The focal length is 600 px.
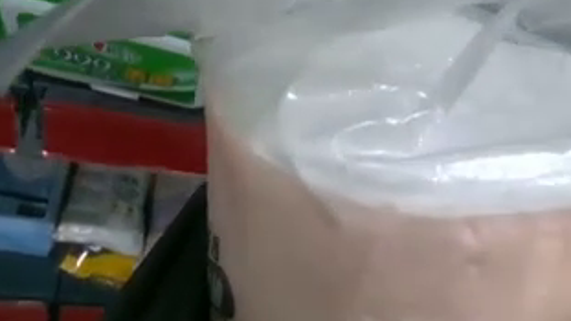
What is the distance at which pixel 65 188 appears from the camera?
80.2 cm

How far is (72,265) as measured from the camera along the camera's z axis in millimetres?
780

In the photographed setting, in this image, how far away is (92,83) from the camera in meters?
0.41

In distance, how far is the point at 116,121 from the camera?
42.3 cm

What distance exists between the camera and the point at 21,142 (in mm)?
428

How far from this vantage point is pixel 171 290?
0.10 meters
